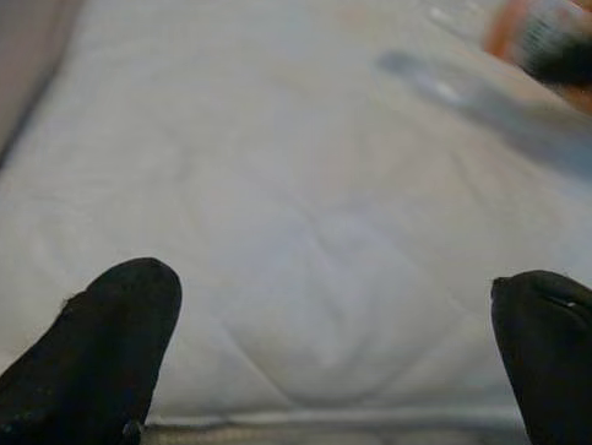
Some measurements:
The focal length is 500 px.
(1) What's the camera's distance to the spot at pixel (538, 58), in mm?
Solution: about 299 mm
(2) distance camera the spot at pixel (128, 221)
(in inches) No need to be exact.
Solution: about 14 in
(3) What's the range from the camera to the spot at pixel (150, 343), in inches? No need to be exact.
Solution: about 3 in
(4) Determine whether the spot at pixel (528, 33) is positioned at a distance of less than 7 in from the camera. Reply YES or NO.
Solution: NO
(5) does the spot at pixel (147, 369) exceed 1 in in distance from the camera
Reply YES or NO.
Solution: YES
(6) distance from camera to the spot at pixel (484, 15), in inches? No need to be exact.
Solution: about 12 in
